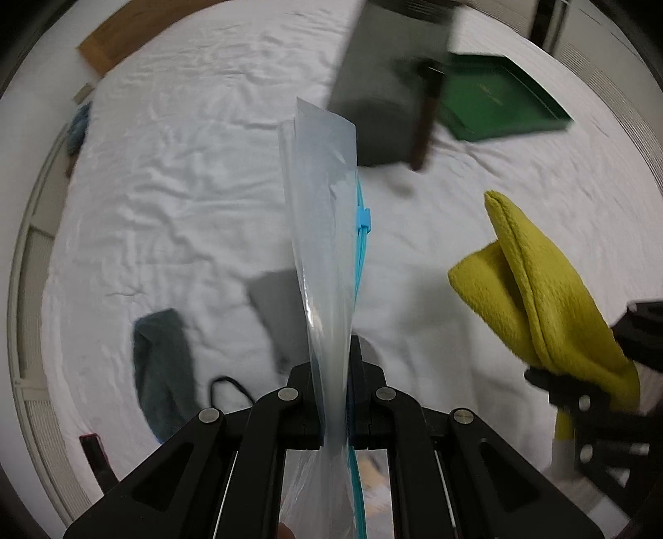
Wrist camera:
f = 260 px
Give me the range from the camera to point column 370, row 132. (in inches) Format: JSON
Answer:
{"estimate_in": 8.6}
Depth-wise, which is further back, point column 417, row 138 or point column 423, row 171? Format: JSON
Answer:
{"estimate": "point column 423, row 171"}
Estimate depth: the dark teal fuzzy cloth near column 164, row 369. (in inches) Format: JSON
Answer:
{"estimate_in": 7.8}
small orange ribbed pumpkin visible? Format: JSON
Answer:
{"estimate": false}
